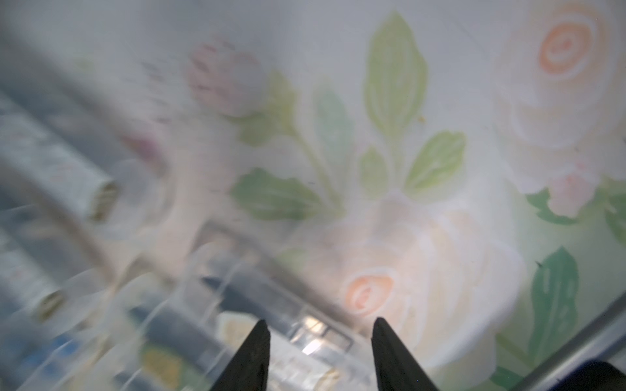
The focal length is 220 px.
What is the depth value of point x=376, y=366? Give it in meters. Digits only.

0.088

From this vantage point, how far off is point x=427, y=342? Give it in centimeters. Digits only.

13.4

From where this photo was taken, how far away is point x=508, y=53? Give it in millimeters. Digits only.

103

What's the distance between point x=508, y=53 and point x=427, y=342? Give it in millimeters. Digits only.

150

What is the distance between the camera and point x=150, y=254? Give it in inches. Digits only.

5.4

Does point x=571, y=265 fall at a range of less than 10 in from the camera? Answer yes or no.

yes

